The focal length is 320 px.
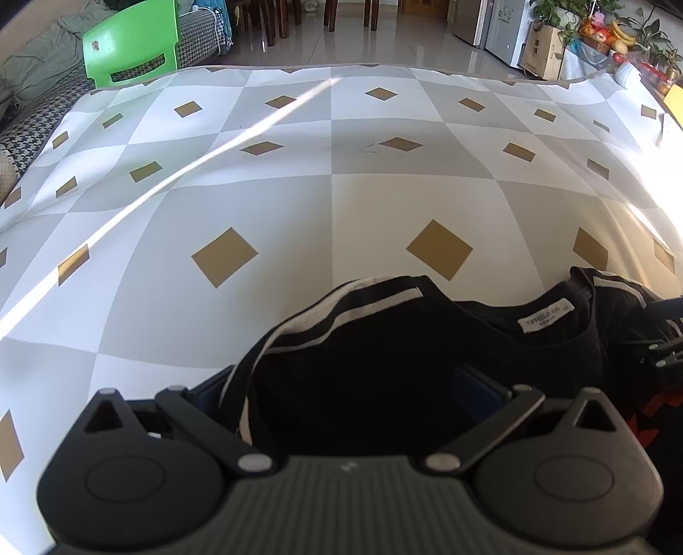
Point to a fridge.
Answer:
(499, 25)

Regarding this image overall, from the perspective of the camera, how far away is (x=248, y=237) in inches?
9.71

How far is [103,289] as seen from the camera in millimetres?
203

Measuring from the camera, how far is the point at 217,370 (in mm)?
185

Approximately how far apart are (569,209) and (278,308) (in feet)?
1.03

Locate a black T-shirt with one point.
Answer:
(384, 341)

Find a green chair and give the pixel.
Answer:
[132,43]

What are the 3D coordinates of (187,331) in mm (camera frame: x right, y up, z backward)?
(-110, -26, -197)

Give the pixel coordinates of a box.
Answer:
(542, 51)

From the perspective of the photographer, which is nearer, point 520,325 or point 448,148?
point 520,325

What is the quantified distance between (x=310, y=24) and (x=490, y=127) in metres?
2.71

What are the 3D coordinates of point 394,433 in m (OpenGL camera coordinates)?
(0.023, -0.069, -0.147)

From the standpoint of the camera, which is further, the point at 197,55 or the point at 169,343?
the point at 197,55

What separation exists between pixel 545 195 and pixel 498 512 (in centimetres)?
34.2

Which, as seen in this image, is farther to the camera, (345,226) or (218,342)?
(345,226)

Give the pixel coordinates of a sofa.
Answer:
(38, 77)

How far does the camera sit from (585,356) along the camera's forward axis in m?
0.15

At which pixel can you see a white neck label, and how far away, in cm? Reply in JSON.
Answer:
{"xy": [544, 319], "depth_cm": 17.6}

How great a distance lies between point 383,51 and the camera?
5.052 ft

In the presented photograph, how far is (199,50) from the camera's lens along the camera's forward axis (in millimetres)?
1016

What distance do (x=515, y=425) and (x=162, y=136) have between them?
0.56m

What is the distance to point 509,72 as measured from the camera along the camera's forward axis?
59.62 inches

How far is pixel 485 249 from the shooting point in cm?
24.3
